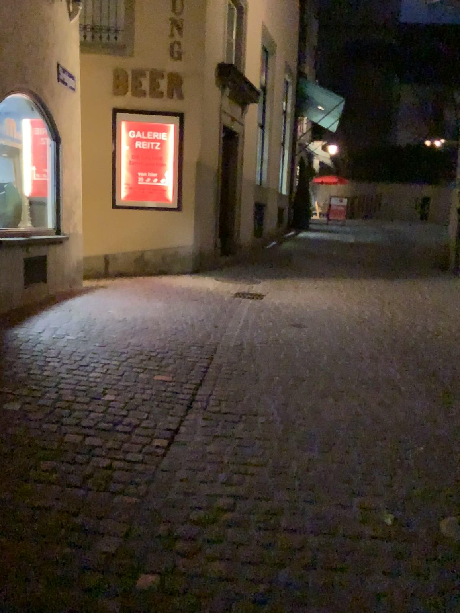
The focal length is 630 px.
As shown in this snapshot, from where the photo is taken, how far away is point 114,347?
485 cm

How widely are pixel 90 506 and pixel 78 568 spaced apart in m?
0.42

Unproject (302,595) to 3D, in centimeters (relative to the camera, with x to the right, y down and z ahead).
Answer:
(23, 94, 204)

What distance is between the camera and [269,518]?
252 centimetres

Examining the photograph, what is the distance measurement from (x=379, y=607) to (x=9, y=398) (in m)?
2.42

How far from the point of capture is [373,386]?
427 centimetres

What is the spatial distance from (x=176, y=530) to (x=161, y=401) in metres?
1.43

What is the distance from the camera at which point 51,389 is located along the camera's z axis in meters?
3.81

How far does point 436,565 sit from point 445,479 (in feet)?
2.41

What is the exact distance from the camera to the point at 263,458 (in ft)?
10.2

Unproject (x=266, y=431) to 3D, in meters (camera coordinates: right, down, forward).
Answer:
(0.20, 0.68, 3.44)

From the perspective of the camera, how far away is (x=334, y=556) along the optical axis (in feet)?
7.42

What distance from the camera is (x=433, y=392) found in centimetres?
418

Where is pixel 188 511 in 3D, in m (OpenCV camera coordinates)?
(-0.17, 0.84, 2.55)

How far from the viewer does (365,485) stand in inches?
111

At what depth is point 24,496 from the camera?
99.0 inches
